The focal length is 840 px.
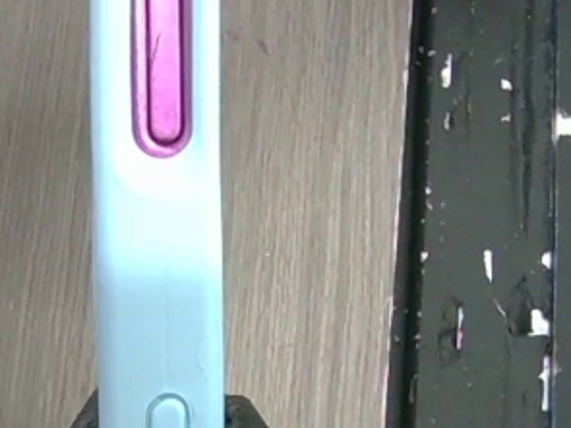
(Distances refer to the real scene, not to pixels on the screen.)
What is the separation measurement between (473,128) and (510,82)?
0.031 meters

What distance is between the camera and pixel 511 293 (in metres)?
0.387

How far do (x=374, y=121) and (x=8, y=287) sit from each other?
0.184 m

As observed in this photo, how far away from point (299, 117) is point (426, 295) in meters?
0.101

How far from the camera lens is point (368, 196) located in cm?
39.2

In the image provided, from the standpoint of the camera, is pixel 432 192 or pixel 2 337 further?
pixel 432 192

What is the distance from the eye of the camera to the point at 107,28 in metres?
0.076

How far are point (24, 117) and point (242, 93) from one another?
10.2 centimetres

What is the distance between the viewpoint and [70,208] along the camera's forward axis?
0.369 meters

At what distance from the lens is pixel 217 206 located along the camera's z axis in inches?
3.05

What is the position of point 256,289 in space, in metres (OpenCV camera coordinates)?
(-0.014, 0.034, 0.371)

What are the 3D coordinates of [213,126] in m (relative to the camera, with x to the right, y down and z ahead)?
(-0.007, -0.008, 0.077)

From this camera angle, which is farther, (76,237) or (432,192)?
(432,192)

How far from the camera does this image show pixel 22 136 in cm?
37.5

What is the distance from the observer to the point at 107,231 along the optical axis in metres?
0.075

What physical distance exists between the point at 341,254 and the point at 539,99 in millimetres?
123

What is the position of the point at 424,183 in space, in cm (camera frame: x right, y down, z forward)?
(6.3, -1.3, 39.9)

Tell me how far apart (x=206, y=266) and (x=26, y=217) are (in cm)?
30.8

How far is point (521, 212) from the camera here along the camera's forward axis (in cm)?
40.0

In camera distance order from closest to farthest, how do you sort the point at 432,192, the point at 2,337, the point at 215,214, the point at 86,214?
the point at 215,214 → the point at 2,337 → the point at 86,214 → the point at 432,192

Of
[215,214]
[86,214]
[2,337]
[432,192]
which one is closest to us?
[215,214]

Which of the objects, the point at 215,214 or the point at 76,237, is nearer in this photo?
the point at 215,214

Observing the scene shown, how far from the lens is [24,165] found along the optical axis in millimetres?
371
